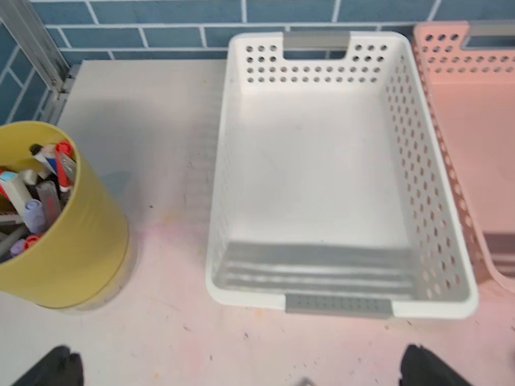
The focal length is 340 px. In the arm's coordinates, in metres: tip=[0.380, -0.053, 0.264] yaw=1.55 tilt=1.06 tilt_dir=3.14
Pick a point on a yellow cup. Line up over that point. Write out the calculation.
Yellow cup: pixel (59, 250)
Going straight down, the gripper lands at: (250, 384)
Error right in the picture ≈ -0.133 m
Error up in the picture ≈ 0.071 m
Picture right, in the arm's axes = (cos(yaw), sin(yaw)) = (cos(1.55), sin(1.55)) = (0.021, 1.000)
Picture up, in the arm's axes = (-sin(yaw), cos(yaw)) = (-1.000, 0.021)
Move = error right × picture right + error up × picture up = -0.133 × (0.021, 1.000) + 0.071 × (-1.000, 0.021) = (-0.074, -0.132) m
Goal = tip + move = (0.380, -0.053) + (-0.074, -0.132) = (0.306, -0.185) m
Length of the move = √((-0.074)² + (-0.132)²) = 0.151 m
Lined up to begin with (within 0.02 m)? 0.151 ≥ 0.02, so no
